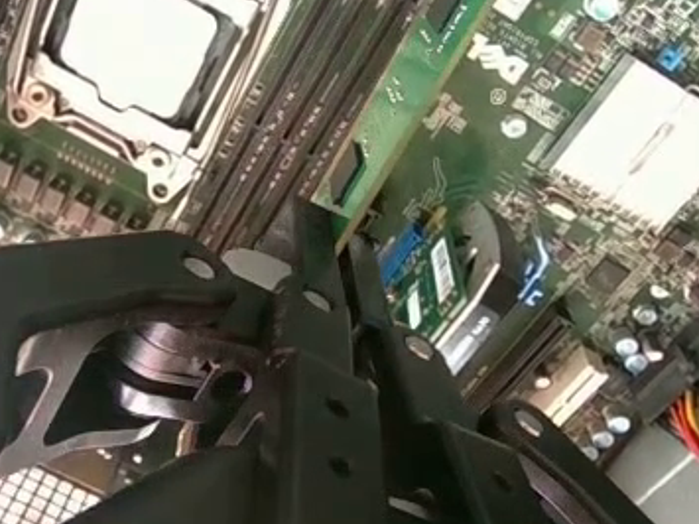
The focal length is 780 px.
Query: Can you see whether pixel [609, 10] or pixel [127, 402] is farther from the camera?
Result: pixel [609, 10]
Query: What depth does the camera see pixel [469, 142] at? Measure in cm. Leave out the unit.
Result: 26.9
Query: Between pixel [428, 394] and pixel [201, 52], which is further from where the shot was taken?
Result: pixel [201, 52]
Query: Compute the depth of pixel [89, 420] in camera coordinates. Measure in cm. Leave out the unit.
Result: 10.4
Query: Can you tell how far pixel [26, 375] is from the camera? Measure in cm. Leave out the unit.
Result: 9.0
